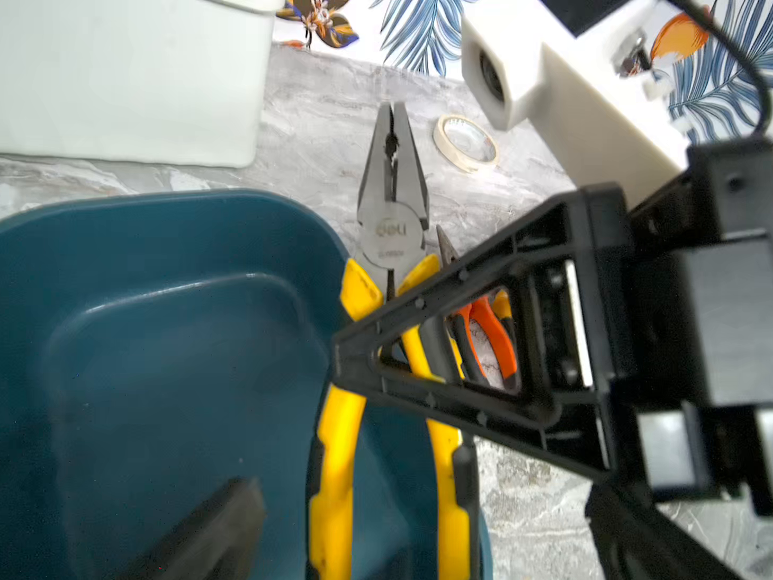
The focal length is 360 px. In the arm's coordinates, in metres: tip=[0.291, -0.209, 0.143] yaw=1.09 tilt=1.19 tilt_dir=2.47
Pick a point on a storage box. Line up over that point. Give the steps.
Storage box: pixel (143, 357)
Where the gripper would land: (326, 551)
Offset right in the image ~ -0.115 m
Offset up in the image ~ 0.079 m
Image right, in the arm's axes = (cos(yaw), sin(yaw)) = (cos(1.09), sin(1.09)) = (0.462, 0.887)
Image up, in the arm's axes = (-sin(yaw), cos(yaw)) = (-0.887, 0.462)
Move = offset right * image right + offset up * image up = -0.115 * (0.462, 0.887) + 0.079 * (-0.887, 0.462) = (-0.123, -0.066) m
Goal = tip + move = (0.291, -0.209) + (-0.123, -0.066) = (0.168, -0.275) m
Length of the move = sqrt((-0.123)**2 + (-0.066)**2) = 0.140 m
Lined up before the move (within 0.02 m)? 0.140 >= 0.02, so no
